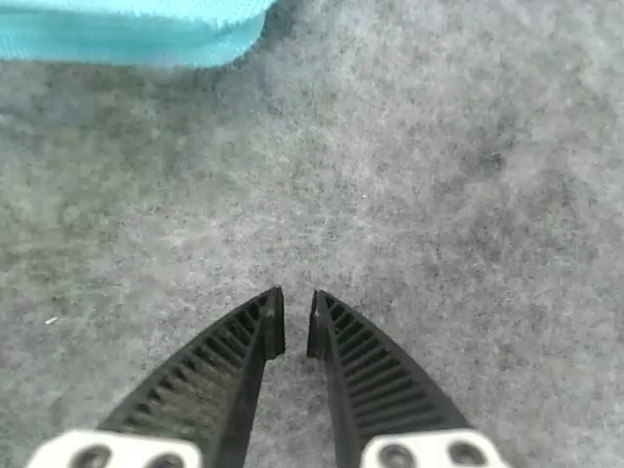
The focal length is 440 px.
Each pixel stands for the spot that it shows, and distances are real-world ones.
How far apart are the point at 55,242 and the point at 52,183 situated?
0.058ft

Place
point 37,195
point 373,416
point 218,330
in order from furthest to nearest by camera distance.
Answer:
point 37,195 → point 218,330 → point 373,416

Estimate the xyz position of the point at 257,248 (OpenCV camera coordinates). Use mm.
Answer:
(-20, 4, 137)

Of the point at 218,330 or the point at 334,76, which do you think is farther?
the point at 334,76

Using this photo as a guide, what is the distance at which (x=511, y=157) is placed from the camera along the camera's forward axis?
0.149 meters

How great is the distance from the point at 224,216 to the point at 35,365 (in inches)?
2.70

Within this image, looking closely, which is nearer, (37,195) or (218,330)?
(218,330)

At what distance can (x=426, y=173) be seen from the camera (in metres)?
0.145

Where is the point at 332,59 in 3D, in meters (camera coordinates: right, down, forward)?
(0.004, -0.057, 0.145)

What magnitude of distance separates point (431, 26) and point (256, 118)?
68 mm

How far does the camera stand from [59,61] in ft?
0.440

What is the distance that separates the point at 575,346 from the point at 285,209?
10.6cm

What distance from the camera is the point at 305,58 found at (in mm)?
144

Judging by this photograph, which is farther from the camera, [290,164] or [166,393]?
[290,164]

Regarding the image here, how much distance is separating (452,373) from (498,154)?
74mm

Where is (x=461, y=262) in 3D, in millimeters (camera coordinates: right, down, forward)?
(46, 9, 144)

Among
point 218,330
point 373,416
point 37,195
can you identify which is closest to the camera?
point 373,416

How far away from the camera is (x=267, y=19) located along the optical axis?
14.4cm

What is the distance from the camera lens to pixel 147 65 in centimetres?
13.7

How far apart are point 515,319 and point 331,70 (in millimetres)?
101

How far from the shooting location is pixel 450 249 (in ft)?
0.472

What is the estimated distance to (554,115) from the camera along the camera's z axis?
152 mm

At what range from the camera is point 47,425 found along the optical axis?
0.414 feet
